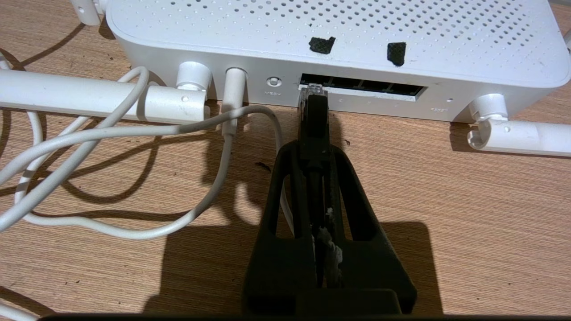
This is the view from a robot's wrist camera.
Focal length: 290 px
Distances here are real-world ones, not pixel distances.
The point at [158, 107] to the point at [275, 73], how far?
Approximately 4.6 cm

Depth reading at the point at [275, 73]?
Approximately 11.3 cm

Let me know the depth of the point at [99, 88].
Approximately 10.3 cm

